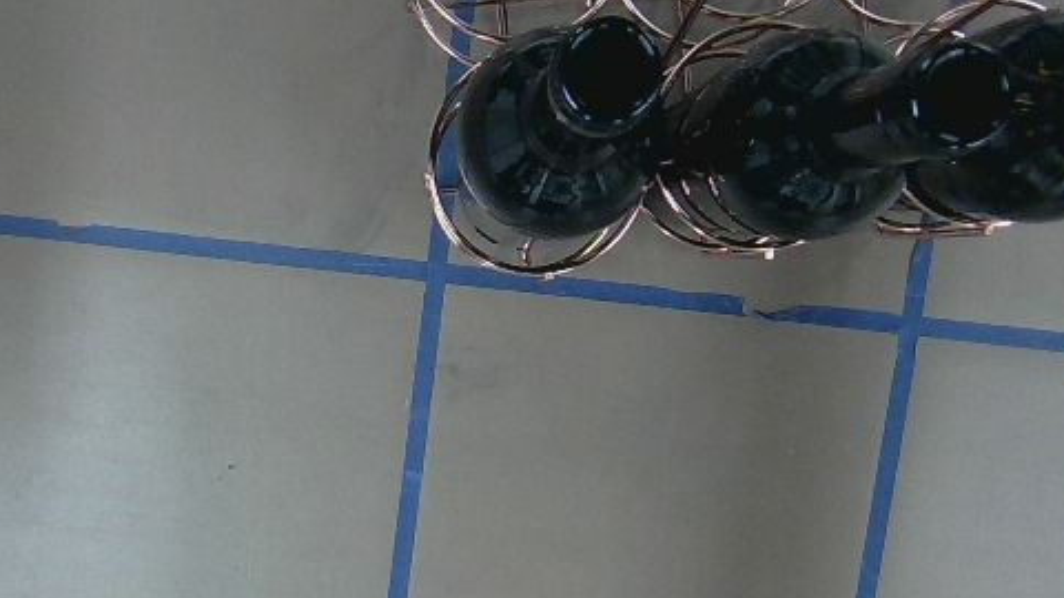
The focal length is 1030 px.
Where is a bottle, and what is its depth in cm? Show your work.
Pixel: (1060, 158)
Edges: (1020, 18), (1020, 220)
Apparent size = 220 - 18 = 202 px
Real size ≈ 6.7 cm
Distance from the camera = focal length * real size / apparent size = 1030 * 6.7 / 202 = 34.2 cm
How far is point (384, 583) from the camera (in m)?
0.527
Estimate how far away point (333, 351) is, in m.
0.515
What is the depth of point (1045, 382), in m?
0.510
